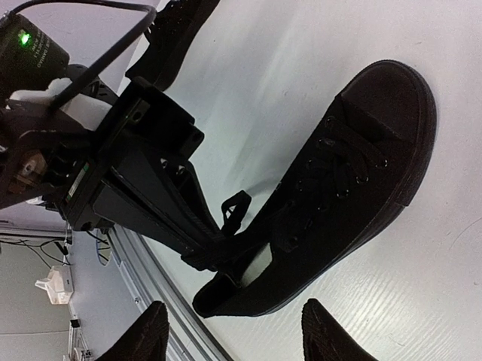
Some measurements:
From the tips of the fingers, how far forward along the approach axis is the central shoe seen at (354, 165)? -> approximately 3.2 in
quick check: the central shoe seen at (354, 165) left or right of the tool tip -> right
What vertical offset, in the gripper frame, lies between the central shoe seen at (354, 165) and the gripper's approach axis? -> up by 1.1 in
